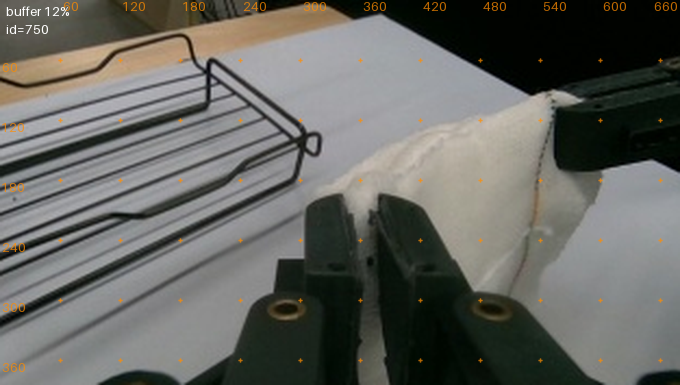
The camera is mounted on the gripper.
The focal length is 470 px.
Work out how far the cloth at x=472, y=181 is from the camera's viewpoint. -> Around 139 millimetres.
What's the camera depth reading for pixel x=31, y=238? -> Around 252 millimetres.
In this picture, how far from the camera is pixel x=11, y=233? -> Around 251 millimetres.
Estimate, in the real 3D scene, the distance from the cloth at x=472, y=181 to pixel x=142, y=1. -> Around 1912 millimetres.
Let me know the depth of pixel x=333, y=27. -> Around 560 millimetres.
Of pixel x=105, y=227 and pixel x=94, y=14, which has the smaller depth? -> Pixel x=105, y=227.
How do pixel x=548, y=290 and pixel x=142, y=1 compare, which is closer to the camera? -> Pixel x=548, y=290.
